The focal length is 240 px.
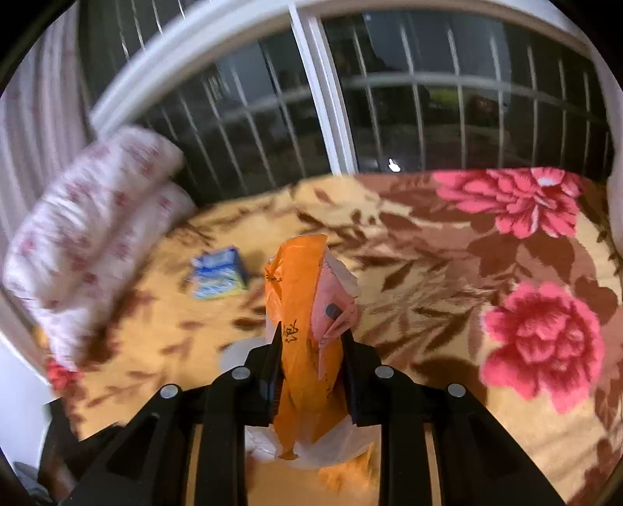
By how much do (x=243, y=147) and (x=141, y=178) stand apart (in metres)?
0.316

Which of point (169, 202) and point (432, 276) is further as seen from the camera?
point (169, 202)

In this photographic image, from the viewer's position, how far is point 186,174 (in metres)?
0.749

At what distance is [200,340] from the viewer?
0.281 meters

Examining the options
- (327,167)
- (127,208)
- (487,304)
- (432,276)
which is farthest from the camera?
(327,167)

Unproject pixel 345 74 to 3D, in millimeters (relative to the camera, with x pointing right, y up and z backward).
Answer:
(72, 449, -409)

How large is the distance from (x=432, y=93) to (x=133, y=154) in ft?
2.311

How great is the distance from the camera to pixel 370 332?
0.794 feet

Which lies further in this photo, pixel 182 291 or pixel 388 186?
pixel 388 186

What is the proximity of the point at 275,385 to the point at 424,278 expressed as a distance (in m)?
0.251

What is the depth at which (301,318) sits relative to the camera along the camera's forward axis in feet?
0.304

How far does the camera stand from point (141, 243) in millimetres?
445

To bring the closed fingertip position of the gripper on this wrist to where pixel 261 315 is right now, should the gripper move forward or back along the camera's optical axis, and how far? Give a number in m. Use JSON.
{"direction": "forward", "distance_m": 0.162}

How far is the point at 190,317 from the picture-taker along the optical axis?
12.36 inches

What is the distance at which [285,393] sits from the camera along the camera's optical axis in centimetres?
8.8

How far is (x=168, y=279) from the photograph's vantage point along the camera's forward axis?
0.391 meters

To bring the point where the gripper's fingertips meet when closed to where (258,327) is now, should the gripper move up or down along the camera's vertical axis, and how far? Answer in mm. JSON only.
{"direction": "down", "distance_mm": 32}

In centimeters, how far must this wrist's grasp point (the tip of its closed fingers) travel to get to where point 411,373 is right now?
13.3

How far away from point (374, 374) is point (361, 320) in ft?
0.601

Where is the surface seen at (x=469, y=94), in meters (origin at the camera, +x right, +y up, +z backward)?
(0.352, 0.398, -0.344)

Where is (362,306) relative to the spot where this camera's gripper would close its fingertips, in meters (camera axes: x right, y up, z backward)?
(0.054, -0.005, -0.139)

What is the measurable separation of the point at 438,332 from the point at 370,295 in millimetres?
93

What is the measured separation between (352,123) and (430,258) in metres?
0.402

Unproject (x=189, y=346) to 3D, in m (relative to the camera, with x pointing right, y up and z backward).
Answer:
(-0.167, -0.103, -0.279)

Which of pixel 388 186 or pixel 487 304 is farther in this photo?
pixel 388 186

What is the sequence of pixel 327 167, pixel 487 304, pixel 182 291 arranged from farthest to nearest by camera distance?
pixel 327 167 → pixel 182 291 → pixel 487 304

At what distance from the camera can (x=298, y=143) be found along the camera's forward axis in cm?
57.8
